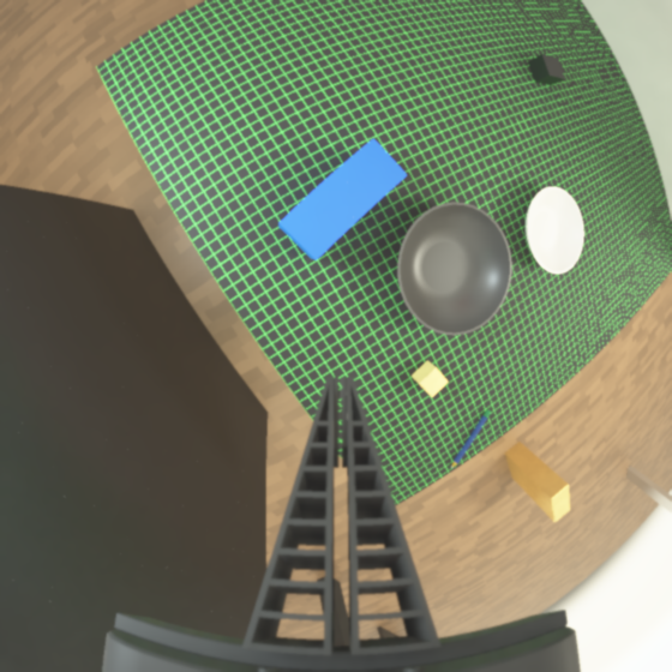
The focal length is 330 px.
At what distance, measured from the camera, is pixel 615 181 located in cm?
42.5

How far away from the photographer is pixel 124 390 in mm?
466

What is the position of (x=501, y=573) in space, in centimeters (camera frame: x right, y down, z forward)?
(121.4, 174.4, 180.3)

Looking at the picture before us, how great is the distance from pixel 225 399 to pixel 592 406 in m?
1.886

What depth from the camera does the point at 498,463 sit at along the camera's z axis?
1.429 m

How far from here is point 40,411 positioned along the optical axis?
275 mm

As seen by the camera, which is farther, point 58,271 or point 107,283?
point 107,283

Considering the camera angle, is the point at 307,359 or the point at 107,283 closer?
the point at 307,359

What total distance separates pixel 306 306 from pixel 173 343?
0.499m

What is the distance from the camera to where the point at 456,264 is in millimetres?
410

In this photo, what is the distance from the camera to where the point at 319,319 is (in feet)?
1.325

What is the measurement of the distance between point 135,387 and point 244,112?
463mm

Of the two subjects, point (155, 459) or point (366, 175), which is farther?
point (155, 459)

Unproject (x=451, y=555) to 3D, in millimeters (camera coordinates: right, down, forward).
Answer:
(683, 1291, 1587)

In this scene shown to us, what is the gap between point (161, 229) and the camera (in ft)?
3.041

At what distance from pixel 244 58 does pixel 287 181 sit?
0.183 m

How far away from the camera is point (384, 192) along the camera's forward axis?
31.6cm
